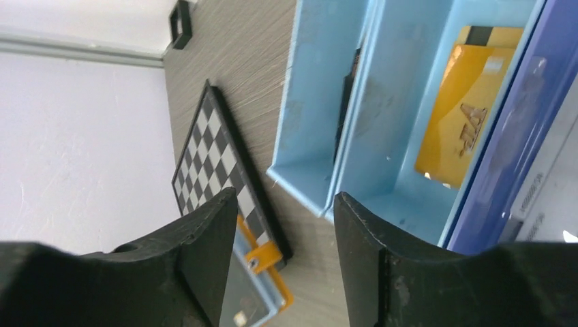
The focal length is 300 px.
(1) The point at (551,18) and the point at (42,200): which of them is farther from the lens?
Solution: Between the point at (551,18) and the point at (42,200), the one lying at greater depth is the point at (42,200).
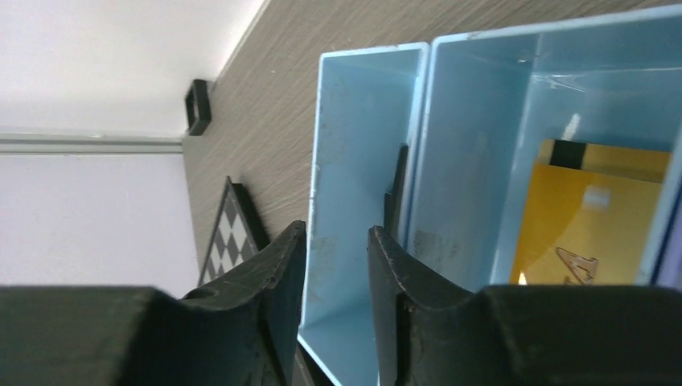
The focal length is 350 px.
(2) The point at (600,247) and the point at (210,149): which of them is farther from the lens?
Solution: Between the point at (600,247) and the point at (210,149), the one lying at greater depth is the point at (210,149).
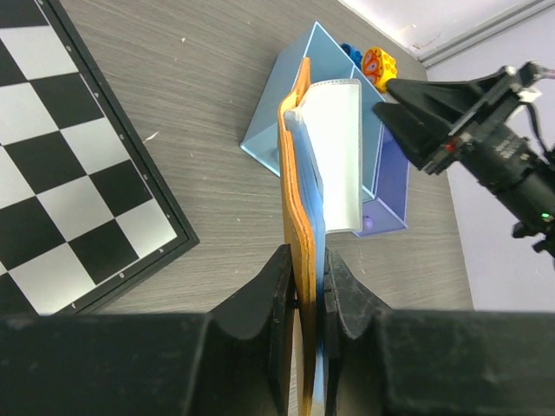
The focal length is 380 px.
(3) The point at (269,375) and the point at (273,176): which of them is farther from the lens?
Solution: Between the point at (269,375) and the point at (273,176), the one lying at greater depth is the point at (273,176).
